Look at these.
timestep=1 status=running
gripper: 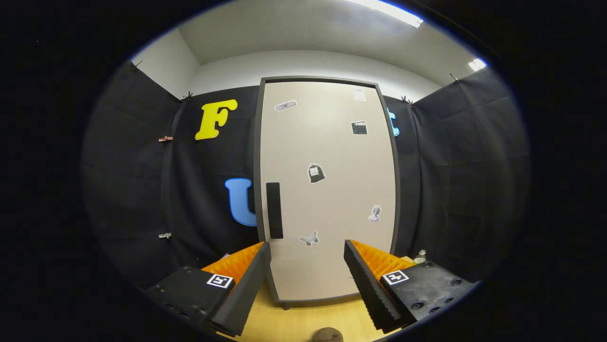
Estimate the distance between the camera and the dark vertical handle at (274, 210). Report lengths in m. About 0.367 m
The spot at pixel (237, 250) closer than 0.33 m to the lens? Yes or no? No
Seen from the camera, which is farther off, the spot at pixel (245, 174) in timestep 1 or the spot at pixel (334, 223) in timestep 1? The spot at pixel (245, 174) in timestep 1
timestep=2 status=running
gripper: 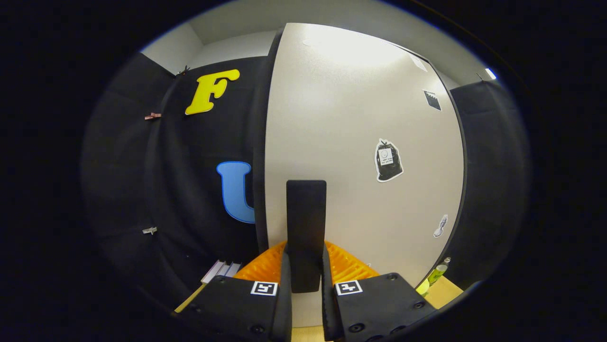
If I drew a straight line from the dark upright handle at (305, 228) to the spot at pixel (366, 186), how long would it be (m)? About 0.097 m
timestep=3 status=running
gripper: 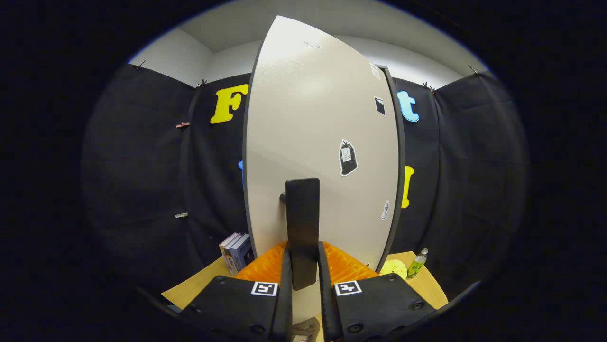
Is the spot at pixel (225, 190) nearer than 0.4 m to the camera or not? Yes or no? No
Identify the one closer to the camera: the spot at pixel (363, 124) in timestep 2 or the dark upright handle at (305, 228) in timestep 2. The dark upright handle at (305, 228) in timestep 2
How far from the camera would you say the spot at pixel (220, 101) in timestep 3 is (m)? About 0.768 m
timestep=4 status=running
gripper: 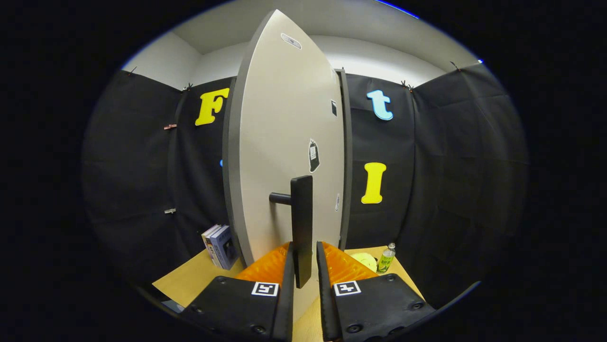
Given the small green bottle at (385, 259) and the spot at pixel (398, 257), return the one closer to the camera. The small green bottle at (385, 259)
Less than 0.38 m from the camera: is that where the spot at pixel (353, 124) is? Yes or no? No
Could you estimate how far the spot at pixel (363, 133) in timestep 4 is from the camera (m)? About 0.905 m
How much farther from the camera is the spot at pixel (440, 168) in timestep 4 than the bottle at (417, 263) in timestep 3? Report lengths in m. 0.281 m
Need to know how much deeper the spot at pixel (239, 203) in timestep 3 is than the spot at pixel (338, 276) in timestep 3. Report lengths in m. About 0.745 m
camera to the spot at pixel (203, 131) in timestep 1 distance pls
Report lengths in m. About 0.767 m
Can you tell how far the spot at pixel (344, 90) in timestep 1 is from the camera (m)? About 0.399 m
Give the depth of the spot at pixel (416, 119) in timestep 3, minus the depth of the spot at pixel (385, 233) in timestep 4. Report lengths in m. -0.222 m
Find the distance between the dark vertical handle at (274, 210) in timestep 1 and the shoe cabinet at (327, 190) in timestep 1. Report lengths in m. About 0.143 m
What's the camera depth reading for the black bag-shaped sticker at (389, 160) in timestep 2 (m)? About 0.177 m
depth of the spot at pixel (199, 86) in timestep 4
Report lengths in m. About 0.756 m
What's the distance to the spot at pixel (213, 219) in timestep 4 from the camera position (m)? About 0.870 m
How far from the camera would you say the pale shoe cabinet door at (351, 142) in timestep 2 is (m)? About 0.171 m
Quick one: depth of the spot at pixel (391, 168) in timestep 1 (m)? About 0.391 m
